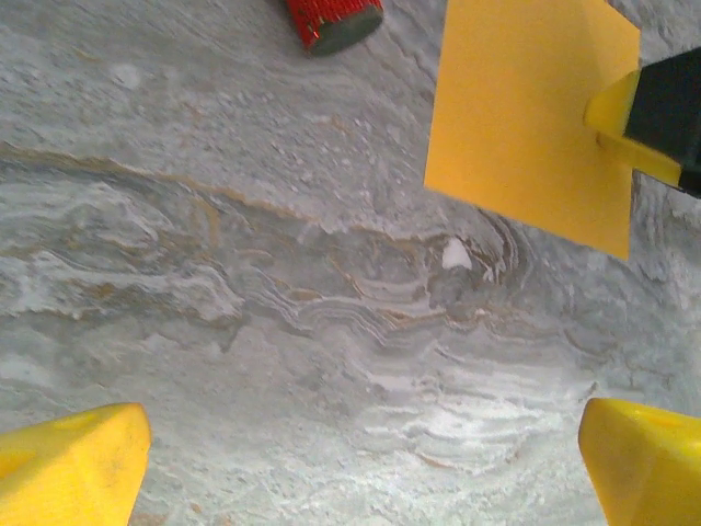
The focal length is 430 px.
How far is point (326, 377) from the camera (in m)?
0.202
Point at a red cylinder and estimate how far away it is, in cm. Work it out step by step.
Position in the image: (330, 24)
Endpoints: (297, 27), (376, 27)
Size in the image = 376 − 297 = 79 px
Real size ≈ 3.6 cm
Depth = focal length × real size ÷ size in the image = 430 × 3.6 ÷ 79 = 19.6 cm
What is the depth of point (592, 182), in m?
0.310
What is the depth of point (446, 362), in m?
0.237
